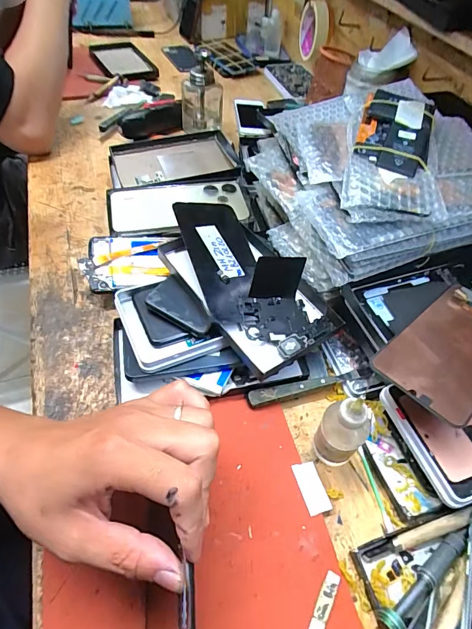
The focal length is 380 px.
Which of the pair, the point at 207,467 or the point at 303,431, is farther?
the point at 303,431

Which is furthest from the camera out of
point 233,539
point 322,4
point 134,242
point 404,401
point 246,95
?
point 246,95

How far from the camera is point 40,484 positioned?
0.685 ft

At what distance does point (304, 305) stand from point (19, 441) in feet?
0.871

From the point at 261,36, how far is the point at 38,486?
94.2 centimetres

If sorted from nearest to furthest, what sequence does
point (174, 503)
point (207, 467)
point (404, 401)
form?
point (174, 503), point (207, 467), point (404, 401)

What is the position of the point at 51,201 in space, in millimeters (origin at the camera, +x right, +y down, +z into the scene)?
(-248, -152, 510)

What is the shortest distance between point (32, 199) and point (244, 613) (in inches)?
20.27

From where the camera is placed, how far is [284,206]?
0.378 metres

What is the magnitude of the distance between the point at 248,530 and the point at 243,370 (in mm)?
138

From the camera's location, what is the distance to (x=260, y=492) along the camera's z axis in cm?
30.7

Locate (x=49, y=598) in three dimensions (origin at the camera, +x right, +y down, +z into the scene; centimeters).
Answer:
(-12.6, 19.1, 25.6)

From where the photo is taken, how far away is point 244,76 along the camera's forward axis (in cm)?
78.6

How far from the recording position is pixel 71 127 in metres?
0.619

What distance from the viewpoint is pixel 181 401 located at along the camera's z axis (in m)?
0.255

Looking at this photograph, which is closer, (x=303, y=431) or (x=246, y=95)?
(x=303, y=431)

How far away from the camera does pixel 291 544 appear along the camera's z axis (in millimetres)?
284

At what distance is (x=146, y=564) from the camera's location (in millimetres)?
199

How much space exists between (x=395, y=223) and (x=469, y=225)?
74 millimetres

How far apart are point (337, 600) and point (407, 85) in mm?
476

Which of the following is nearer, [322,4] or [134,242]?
[134,242]

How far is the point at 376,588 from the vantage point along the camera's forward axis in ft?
0.892

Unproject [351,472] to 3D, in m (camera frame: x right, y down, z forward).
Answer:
(0.099, 0.135, 0.326)
